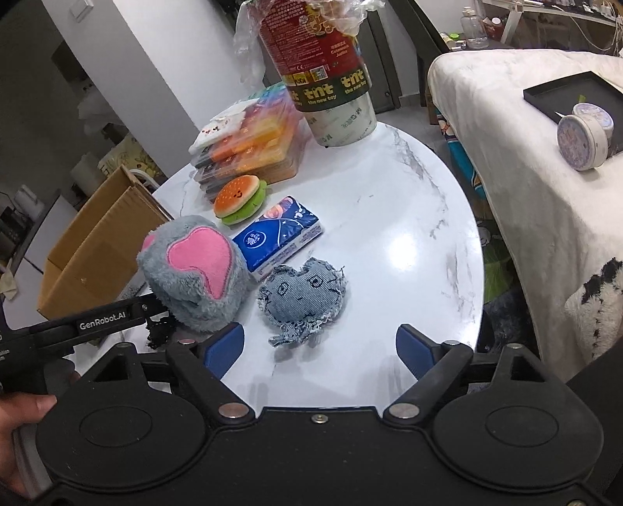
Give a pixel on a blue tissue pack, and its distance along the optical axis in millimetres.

278,237, 240 millimeters

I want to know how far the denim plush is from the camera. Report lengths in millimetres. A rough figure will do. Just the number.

199

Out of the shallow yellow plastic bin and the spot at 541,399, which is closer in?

No shallow yellow plastic bin in this image

